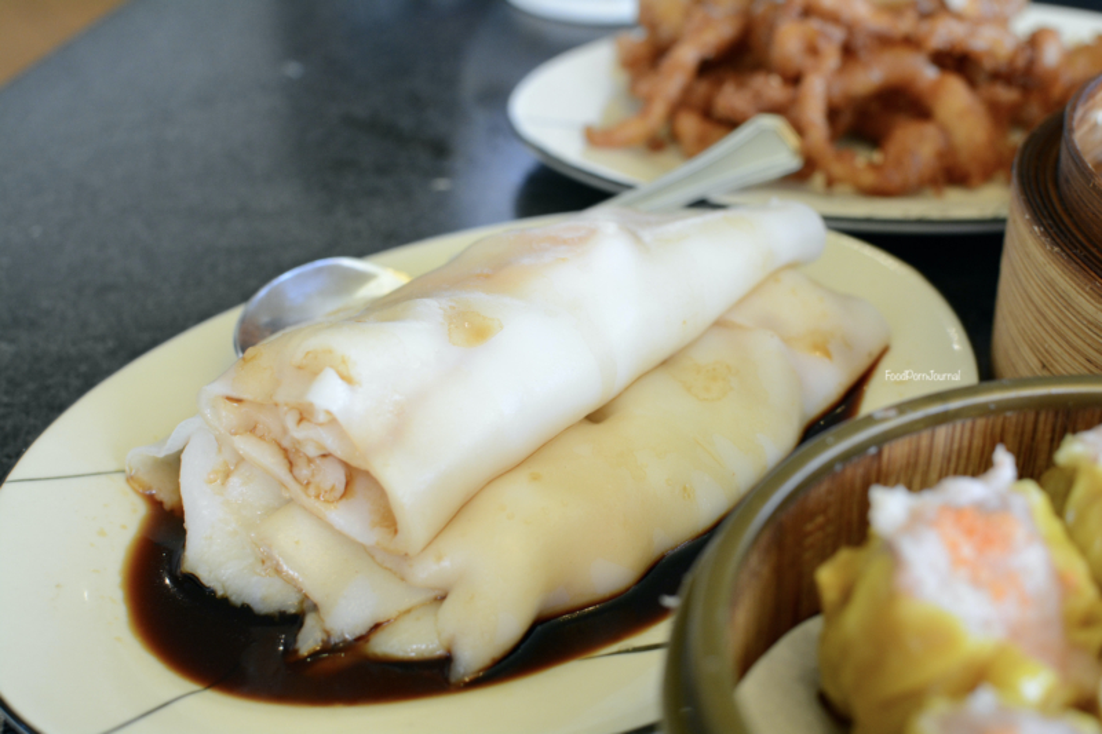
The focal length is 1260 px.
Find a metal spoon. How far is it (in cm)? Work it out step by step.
Location: (663, 193)
Endpoints: (237, 321), (799, 139)
Size in the image = √((799 − 237)² + (321 − 139)²) = 591 px
Actual size ≈ 15.7 cm
Depth = focal length × actual size / size in the image = 1260 × 15.7 / 591 = 33.5 cm
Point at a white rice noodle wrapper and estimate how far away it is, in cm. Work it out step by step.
Location: (486, 357)
Endpoints: (255, 462), (812, 214)
Size in the image = √((812 − 255)² + (462 − 214)²) = 610 px
Actual size ≈ 11.5 cm
Depth = focal length × actual size / size in the image = 1260 × 11.5 / 610 = 23.8 cm
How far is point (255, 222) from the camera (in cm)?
40.7
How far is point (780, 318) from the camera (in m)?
0.287
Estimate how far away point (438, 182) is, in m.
0.432
